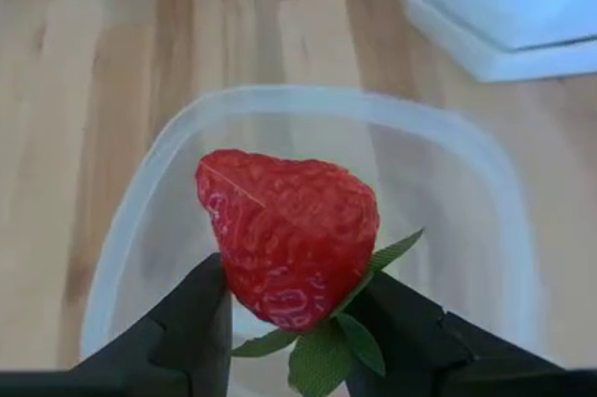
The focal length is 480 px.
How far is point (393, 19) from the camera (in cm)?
30.1
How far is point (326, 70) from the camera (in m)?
0.294
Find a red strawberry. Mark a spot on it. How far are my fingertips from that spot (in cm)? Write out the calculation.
Where the fingertips would meet: at (282, 268), depth ≈ 10.9 cm
Red strawberry: at (294, 208), depth ≈ 8.7 cm
Ahead = object depth - fingertip depth = 8.7 - 10.9 = -2.2 cm
Right of the fingertips ≈ 0.0 cm
Down from the fingertips ≈ -1.5 cm
Total distance = √(ahead² + right² + down²) = √((-2.2)² + 0.0² + (-1.5)²) = 2.7 cm
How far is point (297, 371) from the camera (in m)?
0.088
